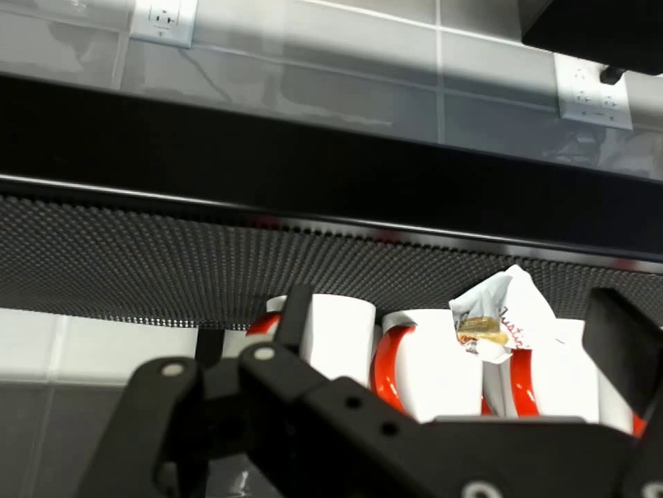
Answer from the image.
Operator: Let me know the depth of the spot at pixel x=578, y=212. [millimeters] Leave out the unit.
Robot: 261
Operator: Need the closer of the spot at pixel x=89, y=59 and the spot at pixel x=572, y=146 to the camera.
Robot: spot at pixel x=89, y=59
Operator: Looking at this photo, what's the depth of the spot at pixel x=648, y=88? [millimeters] Leave out the unit.
Robot: 777
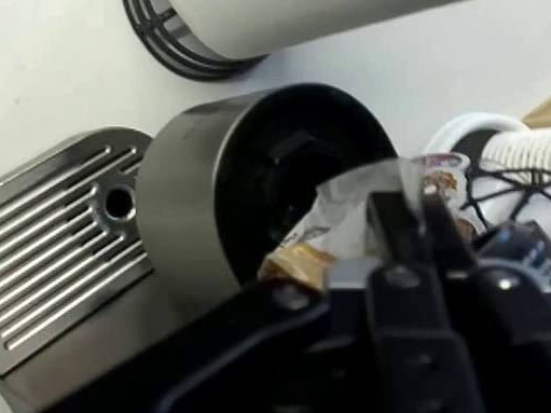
Operator: Let me know the depth of the spot at pixel x=111, y=119. [millimeters] Leave out the unit.
Robot: 650
Operator: Need the closer of the spot at pixel x=202, y=121 and the spot at pixel x=305, y=78 to the camera.
Robot: spot at pixel x=202, y=121
Operator: Looking at this photo, what's the depth of the spot at pixel x=171, y=156? [millimeters] Leave out the unit.
Robot: 412
